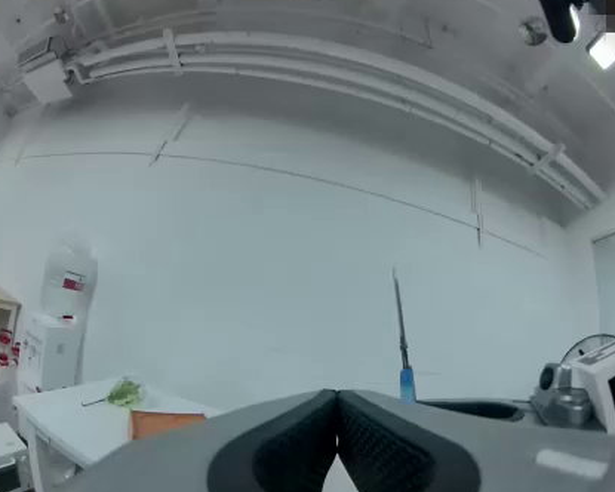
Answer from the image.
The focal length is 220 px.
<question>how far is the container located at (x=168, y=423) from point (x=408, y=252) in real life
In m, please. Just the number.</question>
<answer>1.46</answer>
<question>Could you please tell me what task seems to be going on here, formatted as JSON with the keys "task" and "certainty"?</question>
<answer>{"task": "unclear; the gripper is near a grey surface and no object is visibly being held", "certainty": "low"}</answer>
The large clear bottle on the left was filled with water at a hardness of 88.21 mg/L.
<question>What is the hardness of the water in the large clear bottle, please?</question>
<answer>88.21 mg/L</answer>
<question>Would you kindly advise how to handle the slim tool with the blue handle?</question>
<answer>Grasp it by the blue handle and keep clear of its long, thin metal shaft.</answer>
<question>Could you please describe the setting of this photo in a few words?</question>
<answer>An indoor room with white walls and exposed ceiling pipes</answer>
